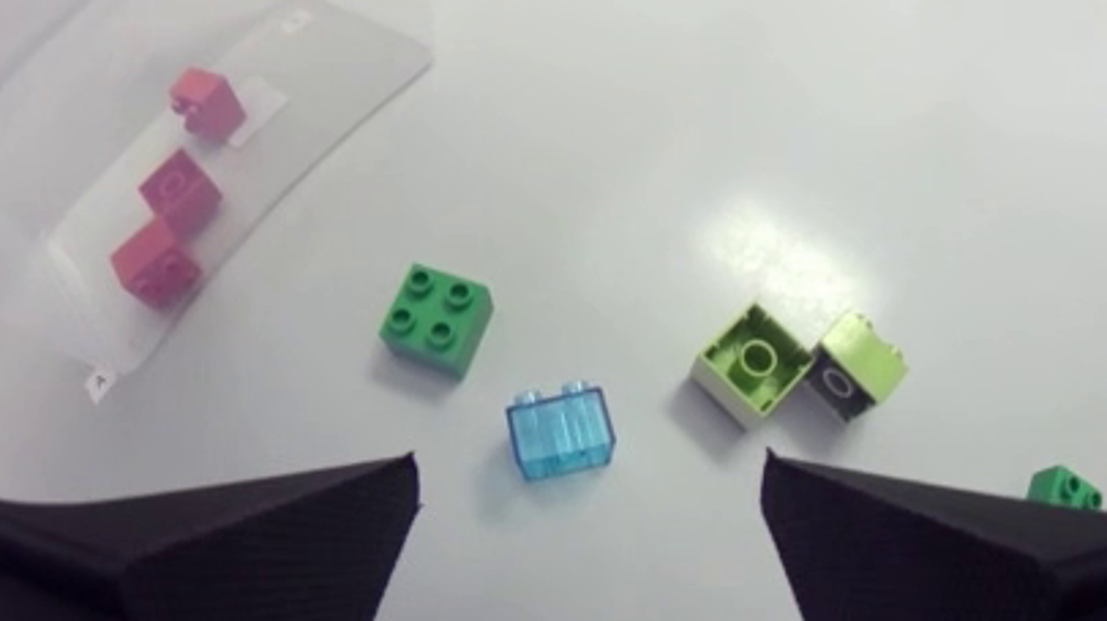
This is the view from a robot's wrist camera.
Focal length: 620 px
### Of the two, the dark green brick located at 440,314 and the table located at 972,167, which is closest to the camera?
the dark green brick

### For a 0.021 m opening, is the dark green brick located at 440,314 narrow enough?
nope

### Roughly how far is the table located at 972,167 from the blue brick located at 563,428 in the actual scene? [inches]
10.0 in

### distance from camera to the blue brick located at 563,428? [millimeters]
191 mm

